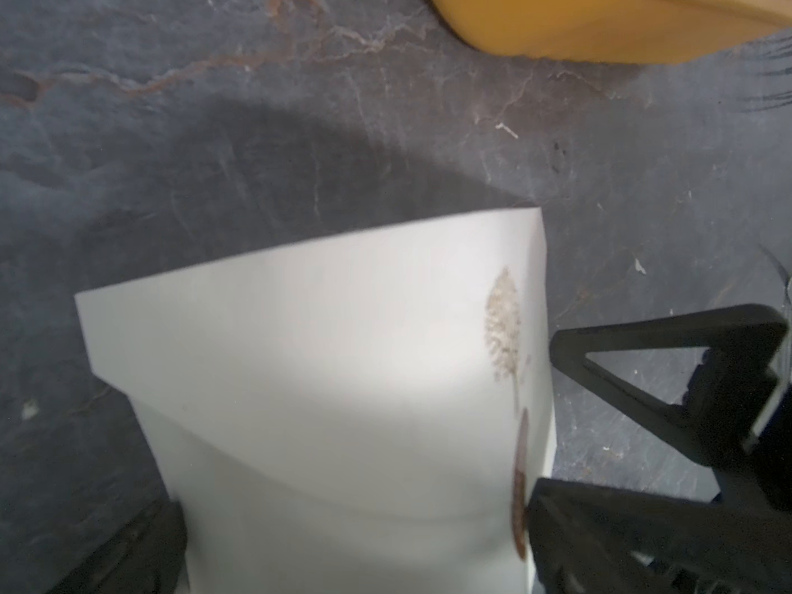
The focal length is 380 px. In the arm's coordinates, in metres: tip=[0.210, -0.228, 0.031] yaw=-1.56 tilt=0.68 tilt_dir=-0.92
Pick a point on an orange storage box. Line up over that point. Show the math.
Orange storage box: at (574, 9)
Going straight down, the gripper lands at: (309, 468)
Gap right in the image ≈ 0.068 m
Gap up in the image ≈ 0.128 m
Image right, in the arm's axes = (cos(yaw), sin(yaw)) = (cos(-1.56), sin(-1.56)) = (0.011, -1.000)
Image up, in the arm's axes = (-sin(yaw), cos(yaw)) = (1.000, 0.011)
Move = gap right × image right + gap up × image up = 0.068 × (0.011, -1.000) + 0.128 × (1.000, 0.011) = (0.129, -0.067) m
New position = tip + move = (0.210, -0.228) + (0.129, -0.067) = (0.339, -0.295) m
Length of the move = √(0.129² + (-0.067)²) = 0.145 m
Already lined up (within 0.02 m)? 0.145 ≥ 0.02, so no
